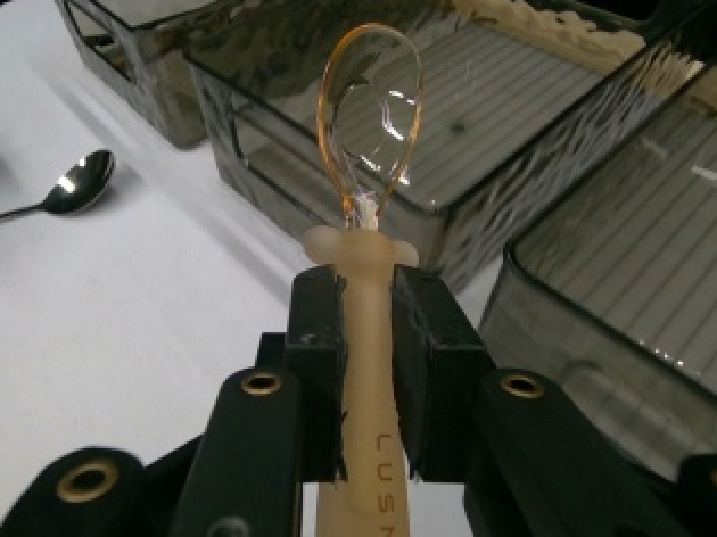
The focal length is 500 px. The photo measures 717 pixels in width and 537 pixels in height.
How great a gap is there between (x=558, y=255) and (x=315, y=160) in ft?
0.39

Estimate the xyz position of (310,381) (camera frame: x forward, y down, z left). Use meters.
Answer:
(0.073, 0.017, 0.007)

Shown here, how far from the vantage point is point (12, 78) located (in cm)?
34.8

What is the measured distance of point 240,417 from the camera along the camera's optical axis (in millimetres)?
61

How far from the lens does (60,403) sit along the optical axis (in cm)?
19.9

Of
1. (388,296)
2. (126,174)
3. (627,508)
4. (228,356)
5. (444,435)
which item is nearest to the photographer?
(627,508)

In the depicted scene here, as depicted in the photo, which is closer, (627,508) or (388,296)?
(627,508)

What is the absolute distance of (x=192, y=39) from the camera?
25.4 centimetres

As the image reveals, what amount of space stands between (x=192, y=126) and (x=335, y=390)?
25.7cm

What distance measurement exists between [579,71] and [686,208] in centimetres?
12.9

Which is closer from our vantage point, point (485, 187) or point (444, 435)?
point (444, 435)

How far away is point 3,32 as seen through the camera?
1.278 feet

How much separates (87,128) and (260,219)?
0.15 m

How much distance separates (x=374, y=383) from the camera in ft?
0.28

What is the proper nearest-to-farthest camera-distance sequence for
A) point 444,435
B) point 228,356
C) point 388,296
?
point 444,435, point 388,296, point 228,356

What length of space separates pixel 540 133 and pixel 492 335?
7.6 centimetres

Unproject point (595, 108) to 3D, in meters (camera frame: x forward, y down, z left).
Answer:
(0.213, -0.066, -0.097)

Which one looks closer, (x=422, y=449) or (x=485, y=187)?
(x=422, y=449)

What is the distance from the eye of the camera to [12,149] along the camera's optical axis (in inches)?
11.79

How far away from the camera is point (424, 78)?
34.1 cm

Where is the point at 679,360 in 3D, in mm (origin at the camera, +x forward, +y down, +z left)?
(215, 38, -131)

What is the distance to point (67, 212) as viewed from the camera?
261 mm

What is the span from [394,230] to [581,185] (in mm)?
63
